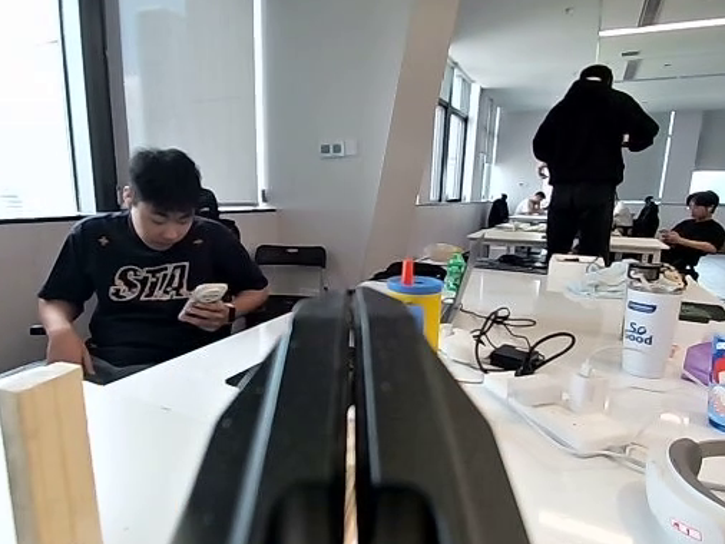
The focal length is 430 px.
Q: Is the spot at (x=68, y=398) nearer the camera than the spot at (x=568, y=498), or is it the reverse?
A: the spot at (x=68, y=398)
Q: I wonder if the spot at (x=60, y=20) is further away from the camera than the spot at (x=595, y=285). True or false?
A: true
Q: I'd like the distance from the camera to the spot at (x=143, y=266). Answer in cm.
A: around 110.0 cm
